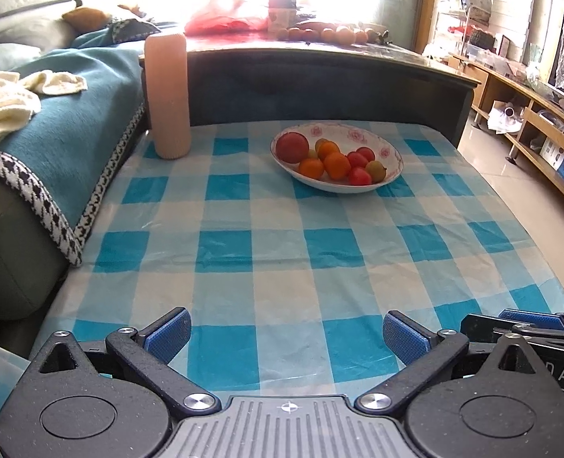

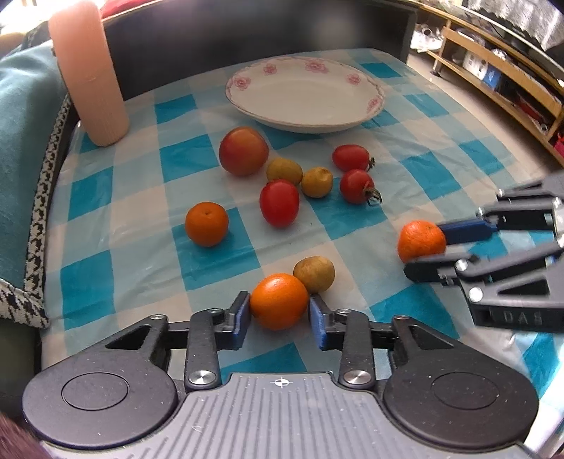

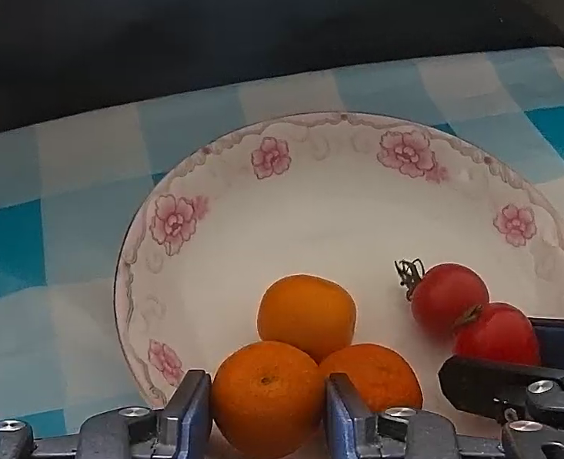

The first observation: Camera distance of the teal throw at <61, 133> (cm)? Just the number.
23.5

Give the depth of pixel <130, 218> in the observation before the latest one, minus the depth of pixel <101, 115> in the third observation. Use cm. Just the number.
-9.5

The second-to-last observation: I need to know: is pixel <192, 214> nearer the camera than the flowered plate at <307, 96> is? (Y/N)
Y

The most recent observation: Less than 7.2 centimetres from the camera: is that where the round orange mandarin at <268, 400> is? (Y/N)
N

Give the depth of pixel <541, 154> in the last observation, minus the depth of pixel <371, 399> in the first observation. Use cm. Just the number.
24.3

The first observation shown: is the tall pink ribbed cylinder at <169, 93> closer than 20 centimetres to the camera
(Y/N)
N

